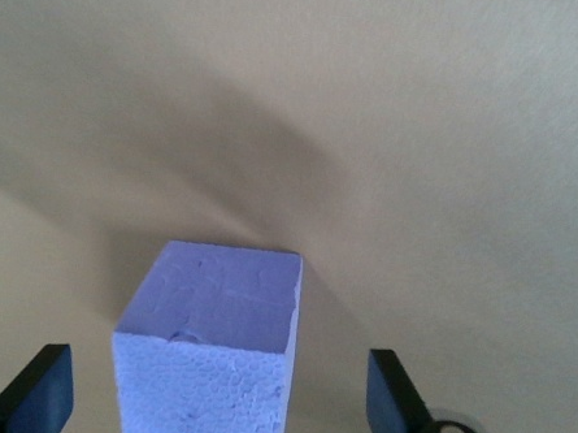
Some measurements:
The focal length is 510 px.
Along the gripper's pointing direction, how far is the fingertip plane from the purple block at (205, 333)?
6mm from the fingertips.

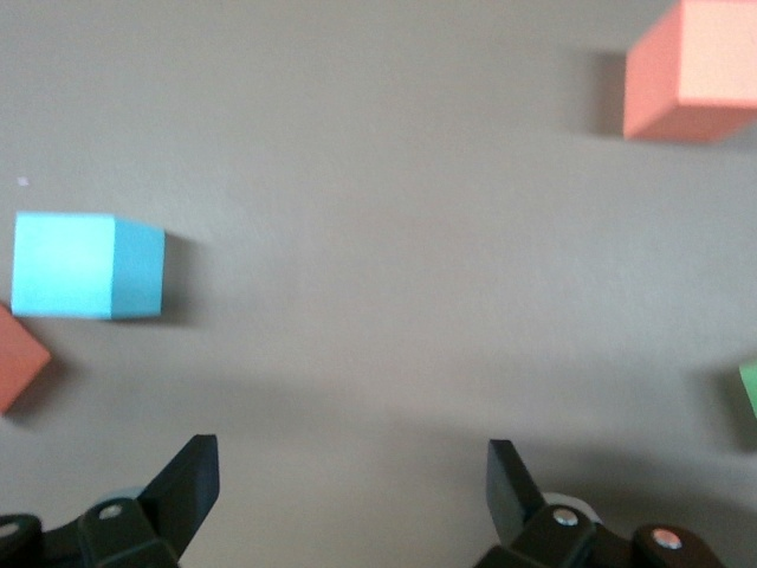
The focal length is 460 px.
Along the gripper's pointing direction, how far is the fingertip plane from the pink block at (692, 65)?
106mm from the fingertips.

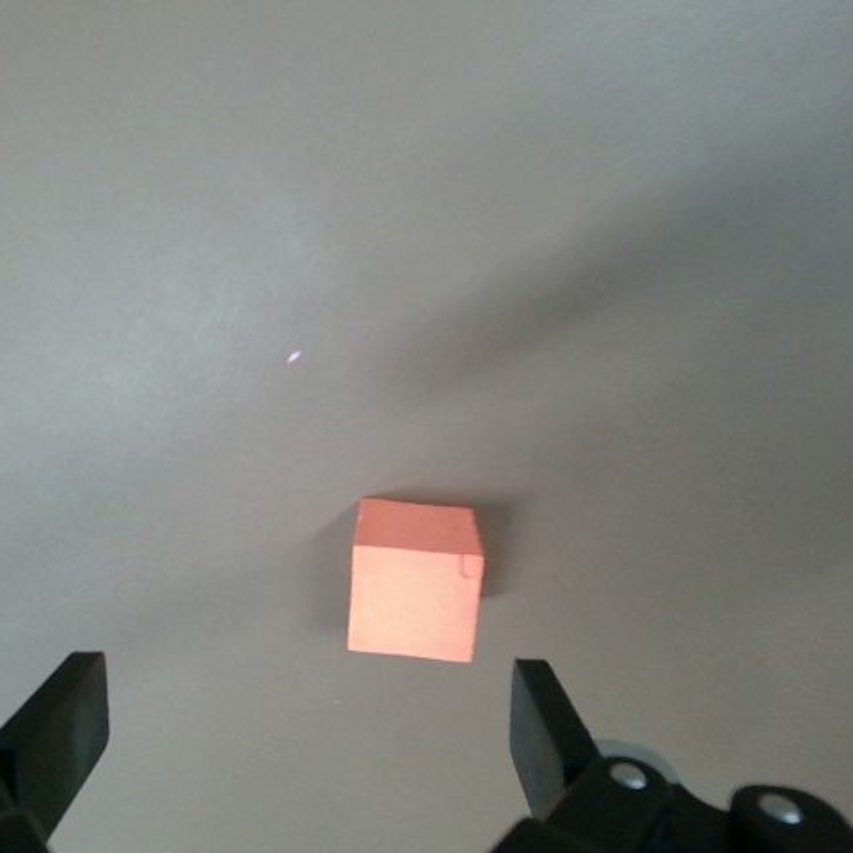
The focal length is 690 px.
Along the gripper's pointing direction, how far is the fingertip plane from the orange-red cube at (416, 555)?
165mm from the fingertips.

